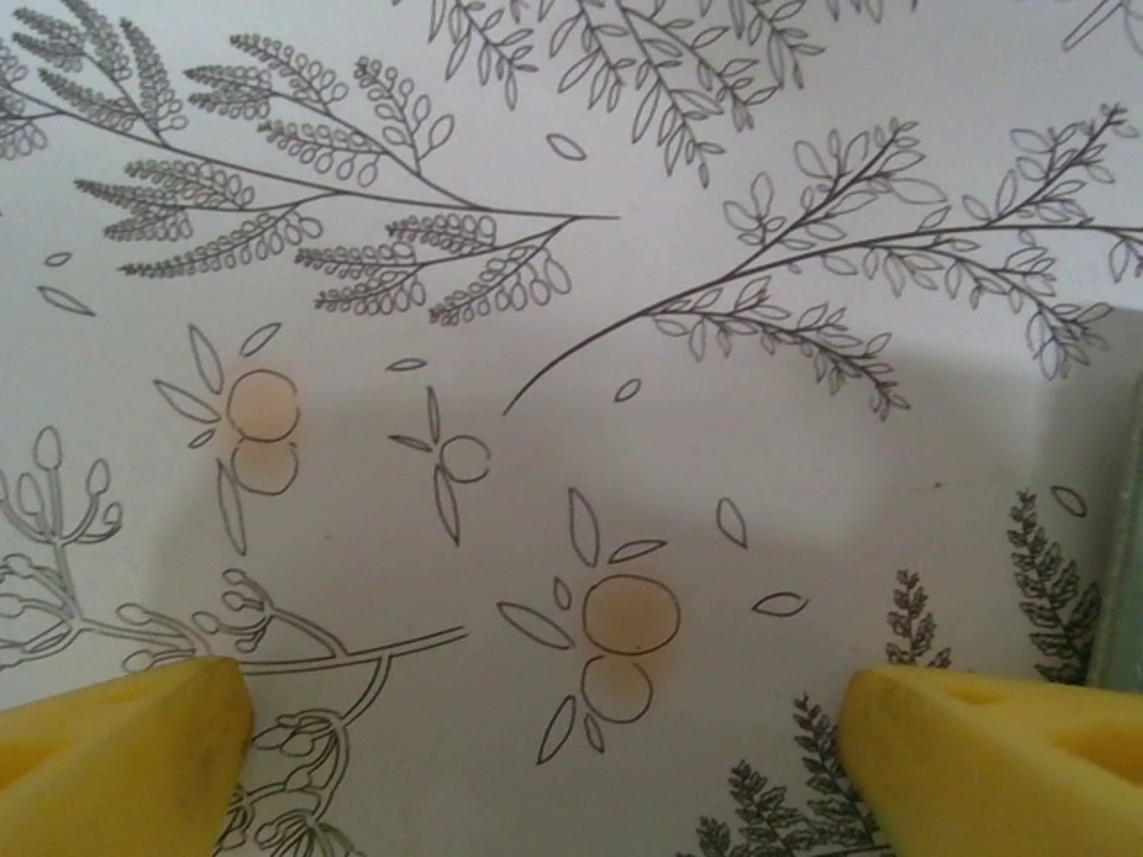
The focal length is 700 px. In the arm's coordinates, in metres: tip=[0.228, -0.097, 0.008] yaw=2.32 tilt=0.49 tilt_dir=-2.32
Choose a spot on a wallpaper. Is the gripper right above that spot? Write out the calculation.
Wallpaper: at (561, 382)
Going straight down, the gripper lands at: (591, 684)
Offset right in the picture ≈ -0.003 m
Offset up in the picture ≈ 0.041 m
Picture right, in the arm's axes = (cos(yaw), sin(yaw)) = (cos(2.32), sin(2.32)) = (-0.681, 0.732)
Picture up, in the arm's axes = (-sin(yaw), cos(yaw)) = (-0.732, -0.681)
Move = offset right × picture right + offset up × picture up = -0.003 × (-0.681, 0.732) + 0.041 × (-0.732, -0.681) = (-0.028, -0.030) m
Target = tip + move = (0.228, -0.097) + (-0.028, -0.030) = (0.200, -0.127) m
Distance to move = √((-0.028)² + (-0.030)²) = 0.041 m
Lined up (within 0.02 m)? 0.041 ≥ 0.02, so no
